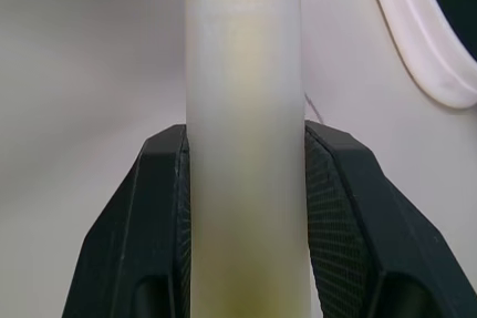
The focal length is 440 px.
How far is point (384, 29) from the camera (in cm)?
31.9
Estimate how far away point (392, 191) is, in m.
0.067
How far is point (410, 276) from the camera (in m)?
0.057
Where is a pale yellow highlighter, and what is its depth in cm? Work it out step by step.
Position in the image: (244, 55)
Opposite edges: (187, 101), (303, 99)
Apparent size = √((303 - 187)² + (101 - 99)²) = 116 px
Physical size ≈ 2.3 cm
Distance = focal length · physical size / apparent size = 440 · 2.3 / 116 = 8.7 cm
